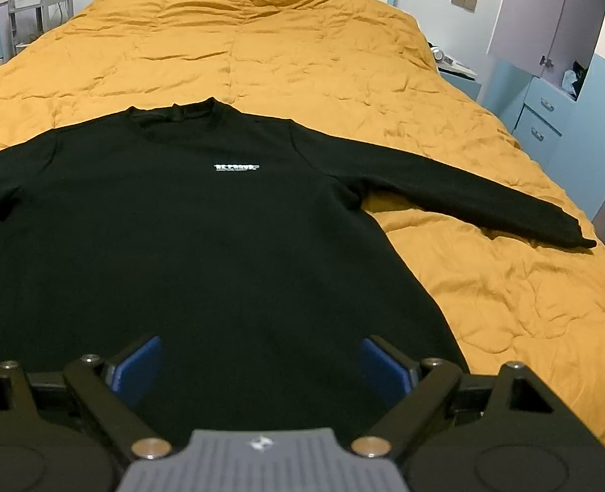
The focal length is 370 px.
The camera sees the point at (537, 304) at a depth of 40.0cm.
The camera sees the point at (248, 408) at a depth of 26.0cm.
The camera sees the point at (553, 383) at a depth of 30.6cm.
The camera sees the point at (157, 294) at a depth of 32.9cm.
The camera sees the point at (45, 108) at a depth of 61.2cm.
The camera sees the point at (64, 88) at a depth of 72.2cm.
